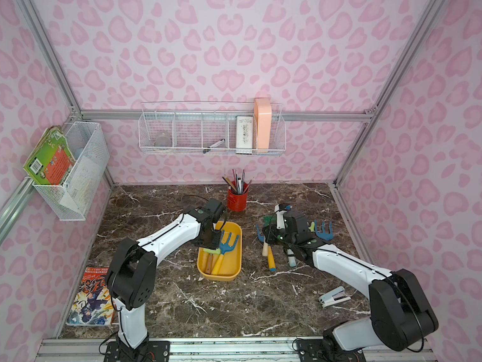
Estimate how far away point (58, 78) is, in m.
0.837
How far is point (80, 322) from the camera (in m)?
0.798
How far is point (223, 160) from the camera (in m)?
1.175
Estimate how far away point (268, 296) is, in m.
0.866
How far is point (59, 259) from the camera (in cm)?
88.2
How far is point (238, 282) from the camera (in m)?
0.904
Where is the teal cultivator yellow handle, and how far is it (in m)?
(324, 235), 1.037 m
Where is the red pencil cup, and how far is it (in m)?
(236, 197), 1.071 m
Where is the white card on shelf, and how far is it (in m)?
(245, 125), 0.937 m
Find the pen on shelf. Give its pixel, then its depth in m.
(221, 141), 1.007 m
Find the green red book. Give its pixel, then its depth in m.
(50, 161), 0.734 m
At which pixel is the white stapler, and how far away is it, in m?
(338, 295), 0.847 m
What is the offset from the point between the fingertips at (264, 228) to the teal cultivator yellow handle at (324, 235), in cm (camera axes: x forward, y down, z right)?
12.4, 4.0, 28.9
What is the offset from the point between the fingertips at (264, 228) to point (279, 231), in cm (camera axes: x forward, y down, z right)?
-11.1, -0.2, 2.6
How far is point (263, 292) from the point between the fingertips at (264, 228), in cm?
23.3
